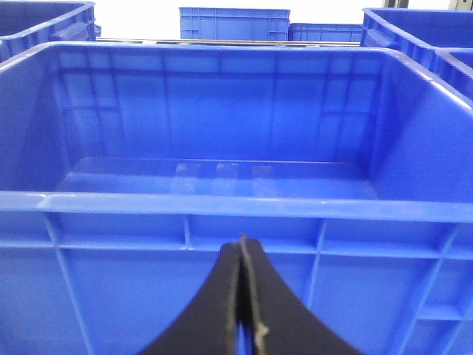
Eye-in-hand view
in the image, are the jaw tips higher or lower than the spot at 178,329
higher
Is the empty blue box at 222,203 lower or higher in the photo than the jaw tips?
higher
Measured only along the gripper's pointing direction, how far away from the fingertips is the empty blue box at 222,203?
6.2 cm
